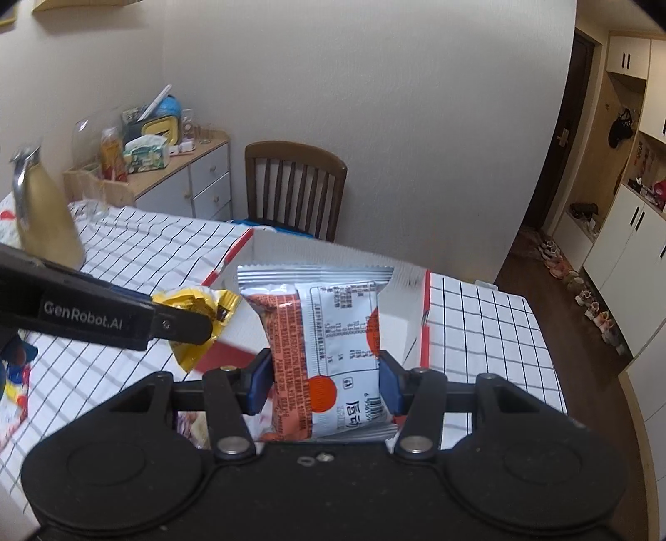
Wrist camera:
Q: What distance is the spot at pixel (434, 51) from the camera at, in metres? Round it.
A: It's 0.80 metres away.
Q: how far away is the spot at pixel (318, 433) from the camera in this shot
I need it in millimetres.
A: About 116 millimetres.
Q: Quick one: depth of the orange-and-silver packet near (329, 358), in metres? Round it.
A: 0.12 metres or so.
